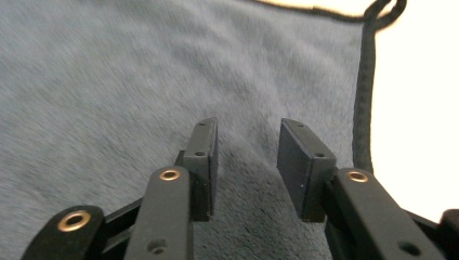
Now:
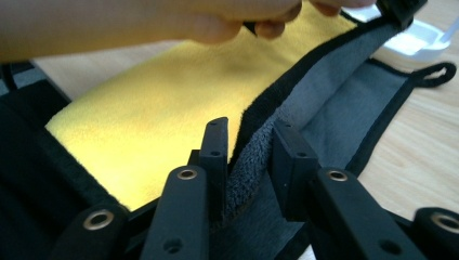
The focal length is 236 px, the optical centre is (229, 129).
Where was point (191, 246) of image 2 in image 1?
on the gripper
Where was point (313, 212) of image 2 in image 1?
on the gripper
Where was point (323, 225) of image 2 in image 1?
on the gripper
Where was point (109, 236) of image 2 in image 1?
on the gripper
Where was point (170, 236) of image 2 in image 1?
on the gripper
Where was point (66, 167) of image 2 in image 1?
out of view
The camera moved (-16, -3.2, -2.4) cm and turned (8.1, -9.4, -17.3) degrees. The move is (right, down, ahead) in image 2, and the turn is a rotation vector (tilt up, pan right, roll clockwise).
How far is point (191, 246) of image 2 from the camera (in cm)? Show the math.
Same point in image 1: it moves with the camera, so can't triangulate
Depth by eye ≈ 4.5 cm
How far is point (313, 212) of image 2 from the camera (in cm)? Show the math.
Same point in image 1: it moves with the camera, so can't triangulate
Depth by eye ≈ 6.9 cm
